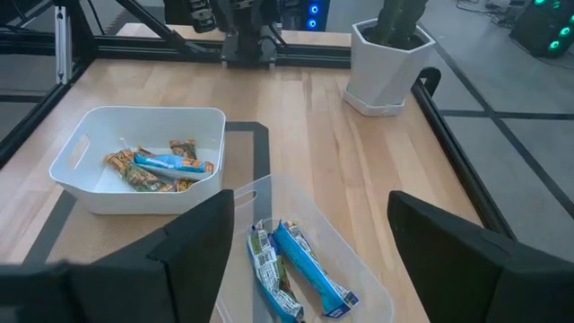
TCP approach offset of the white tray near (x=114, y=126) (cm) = 33.7
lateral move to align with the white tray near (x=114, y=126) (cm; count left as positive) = +27.3
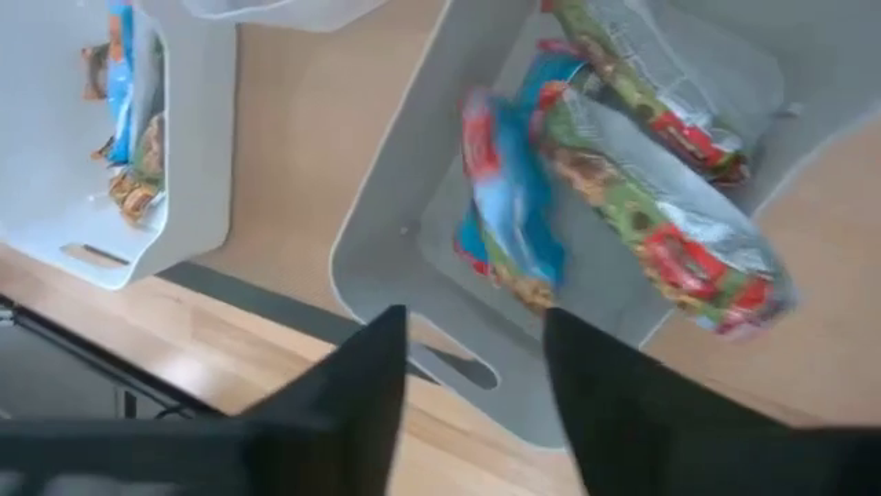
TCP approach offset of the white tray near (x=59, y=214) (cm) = 23.5
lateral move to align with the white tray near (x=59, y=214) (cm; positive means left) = +30.5
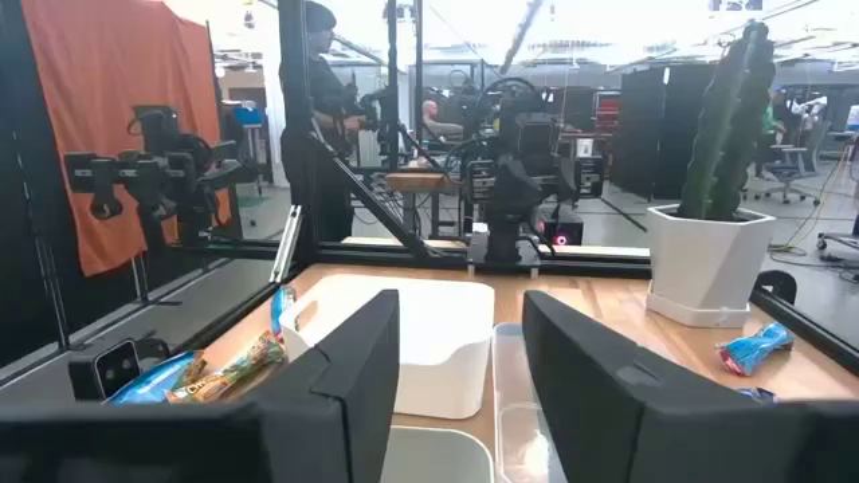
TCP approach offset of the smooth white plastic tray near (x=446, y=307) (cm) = 34.4
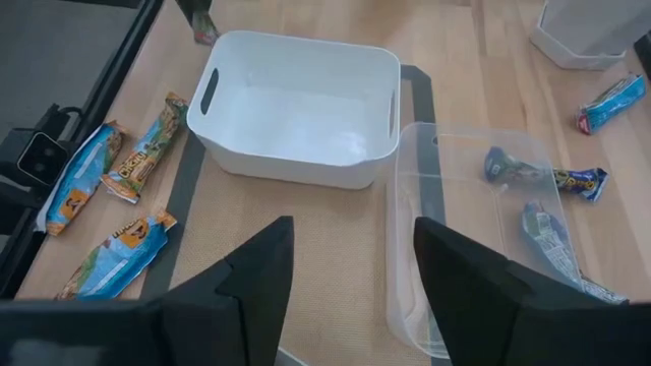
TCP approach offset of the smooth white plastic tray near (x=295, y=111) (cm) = 31.5
